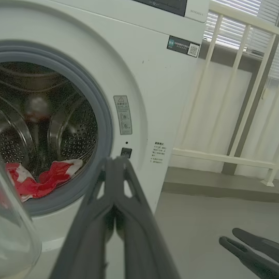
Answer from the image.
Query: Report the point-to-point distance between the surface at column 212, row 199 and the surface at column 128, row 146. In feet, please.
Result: 4
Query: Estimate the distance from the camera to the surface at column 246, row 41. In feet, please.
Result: 5
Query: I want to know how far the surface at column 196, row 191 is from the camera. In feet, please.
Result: 5
